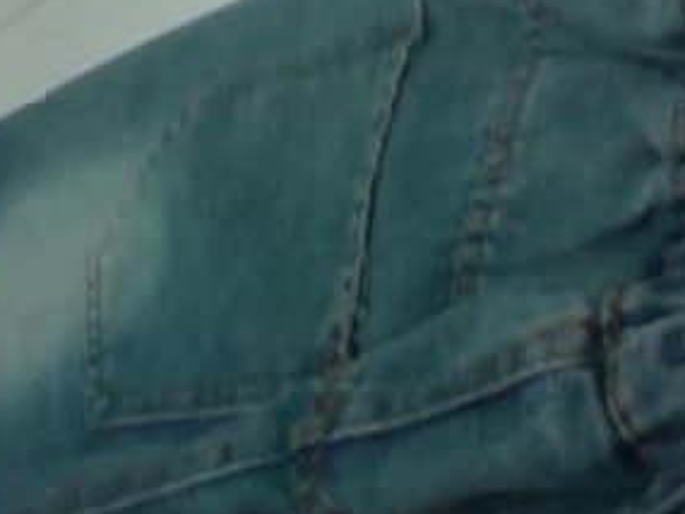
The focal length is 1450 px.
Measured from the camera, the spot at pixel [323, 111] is 377 mm away.
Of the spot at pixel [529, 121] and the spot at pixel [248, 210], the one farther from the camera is the spot at pixel [248, 210].
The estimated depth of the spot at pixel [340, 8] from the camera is 391 mm.
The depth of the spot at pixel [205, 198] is 399 mm.
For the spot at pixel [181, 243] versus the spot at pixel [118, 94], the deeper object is the spot at pixel [118, 94].
